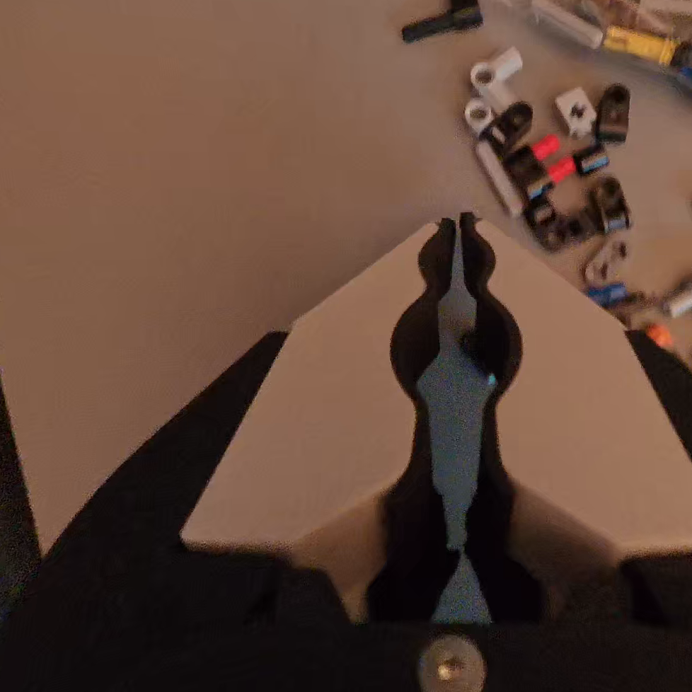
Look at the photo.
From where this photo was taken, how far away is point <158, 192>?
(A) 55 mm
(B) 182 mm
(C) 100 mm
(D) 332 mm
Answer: (B) 182 mm
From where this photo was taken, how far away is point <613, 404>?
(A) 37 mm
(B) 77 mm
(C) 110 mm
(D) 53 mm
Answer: (B) 77 mm
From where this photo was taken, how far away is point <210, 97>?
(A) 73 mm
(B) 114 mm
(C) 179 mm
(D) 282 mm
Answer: (C) 179 mm
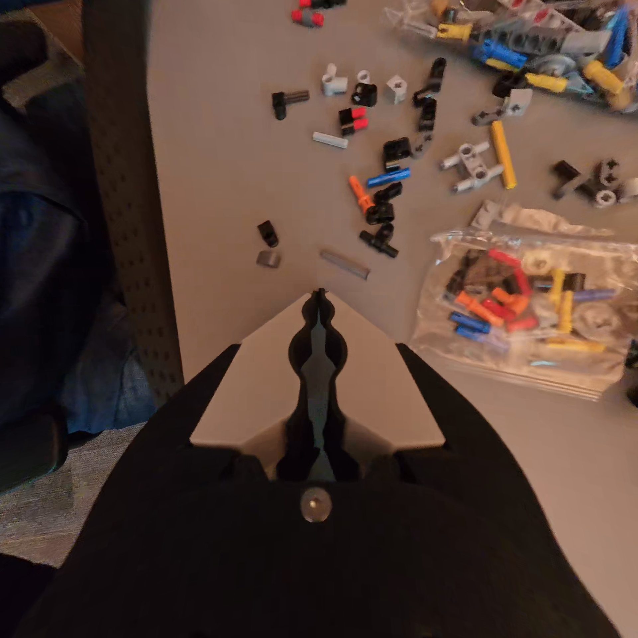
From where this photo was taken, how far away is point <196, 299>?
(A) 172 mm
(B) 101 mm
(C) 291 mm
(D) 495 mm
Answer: (A) 172 mm
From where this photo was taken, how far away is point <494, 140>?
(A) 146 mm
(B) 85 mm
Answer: (A) 146 mm
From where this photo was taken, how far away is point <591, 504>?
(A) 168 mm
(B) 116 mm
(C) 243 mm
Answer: (B) 116 mm
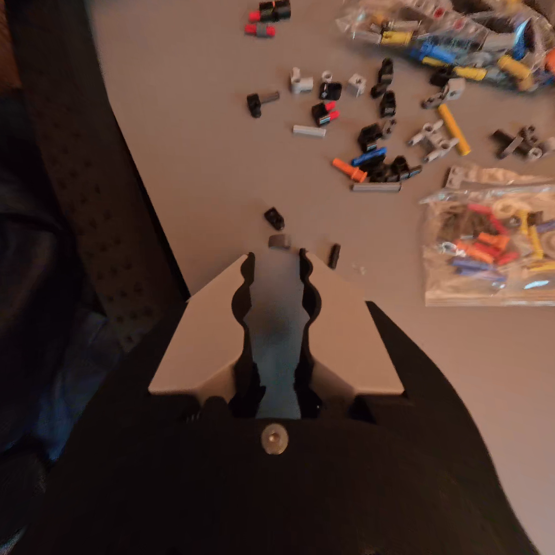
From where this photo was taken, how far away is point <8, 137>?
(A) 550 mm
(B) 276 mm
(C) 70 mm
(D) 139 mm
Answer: (B) 276 mm
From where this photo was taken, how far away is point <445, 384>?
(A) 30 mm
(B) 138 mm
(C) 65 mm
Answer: (C) 65 mm
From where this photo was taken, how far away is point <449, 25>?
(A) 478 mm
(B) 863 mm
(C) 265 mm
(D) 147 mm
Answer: (D) 147 mm
